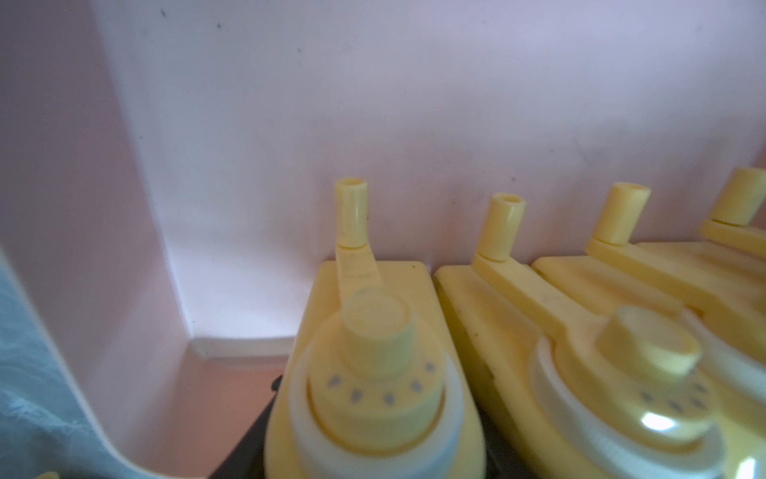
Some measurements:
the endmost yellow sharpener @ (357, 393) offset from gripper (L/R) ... 0.3 centimetres left
